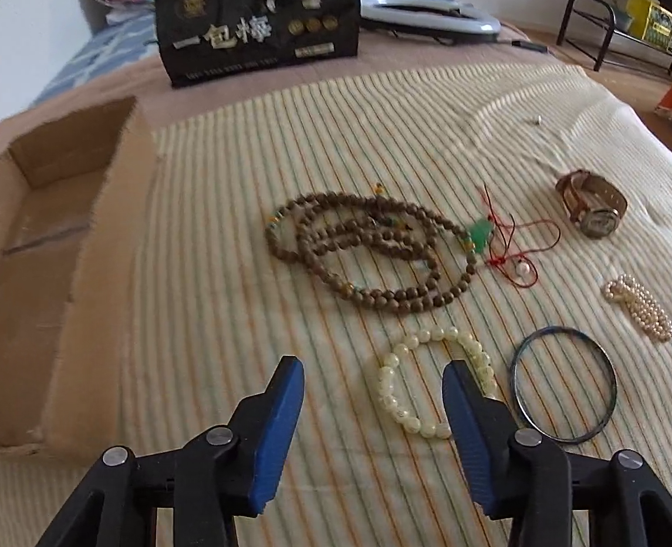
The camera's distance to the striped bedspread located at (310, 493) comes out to 0.14 m.
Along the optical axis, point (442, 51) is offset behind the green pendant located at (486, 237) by 0.19 m.
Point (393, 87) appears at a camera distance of 0.33 m.
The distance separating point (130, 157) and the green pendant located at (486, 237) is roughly 0.24 m.
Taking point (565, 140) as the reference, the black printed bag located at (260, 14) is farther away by 0.04 m.
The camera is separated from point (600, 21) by 1.15 m.
